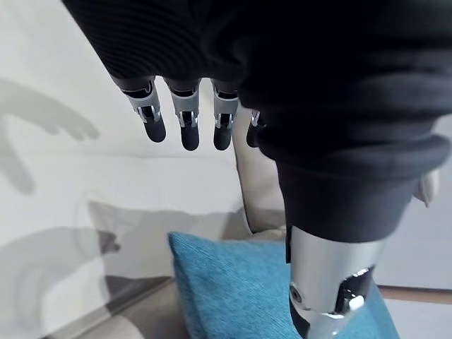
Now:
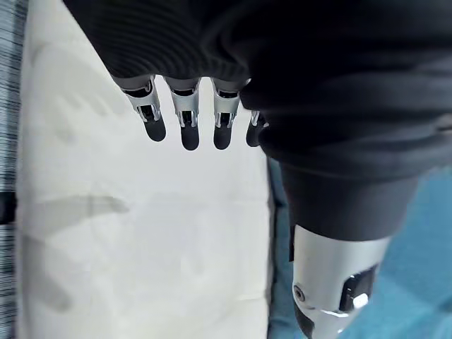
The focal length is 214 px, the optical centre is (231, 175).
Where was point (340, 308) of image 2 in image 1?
on the gripper
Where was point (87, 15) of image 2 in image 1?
on the gripper
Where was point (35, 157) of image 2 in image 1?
out of view
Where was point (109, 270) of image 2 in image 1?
out of view
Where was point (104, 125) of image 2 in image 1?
out of view
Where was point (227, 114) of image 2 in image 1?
on the gripper
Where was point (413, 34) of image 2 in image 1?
on the gripper
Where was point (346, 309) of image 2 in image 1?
on the gripper
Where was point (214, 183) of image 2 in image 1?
out of view
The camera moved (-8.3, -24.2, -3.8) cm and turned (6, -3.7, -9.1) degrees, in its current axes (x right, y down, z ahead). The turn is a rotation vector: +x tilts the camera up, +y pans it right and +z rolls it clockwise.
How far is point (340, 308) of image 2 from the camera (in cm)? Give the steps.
Match in image 1: it moves with the camera, so can't triangulate
Depth: about 6.8 cm
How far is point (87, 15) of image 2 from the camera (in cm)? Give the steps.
Match in image 1: it moves with the camera, so can't triangulate
Depth: about 6.0 cm
